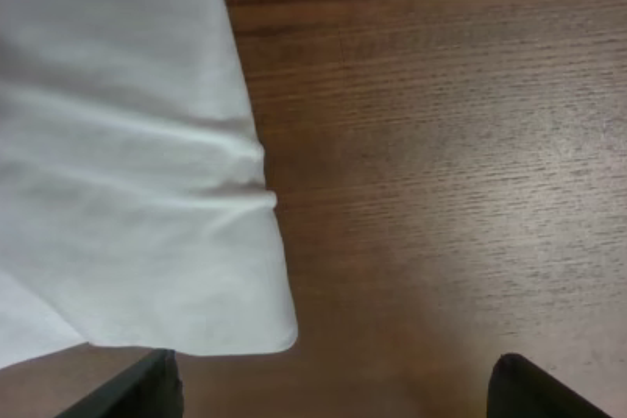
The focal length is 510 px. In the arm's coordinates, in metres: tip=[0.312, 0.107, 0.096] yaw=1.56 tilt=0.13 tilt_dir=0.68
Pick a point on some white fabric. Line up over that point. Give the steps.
White fabric: pixel (60, 222)
Where the gripper would land: (310, 140)
Error right in the image ≈ -0.097 m
Error up in the image ≈ -0.029 m
Image right, in the arm's axes = (cos(yaw), sin(yaw)) = (cos(1.56), sin(1.56)) = (0.011, 1.000)
Image up, in the arm's axes = (-sin(yaw), cos(yaw)) = (-1.000, 0.011)
Move = error right × image right + error up × image up = -0.097 × (0.011, 1.000) + (-0.029) × (-1.000, 0.011) = (0.028, -0.097) m
New position = tip + move = (0.312, 0.107) + (0.028, -0.097) = (0.340, 0.010) m
Distance to move = √(0.028² + (-0.097)²) = 0.101 m
Already lined up (within 0.02 m)? 0.101 ≥ 0.02, so no
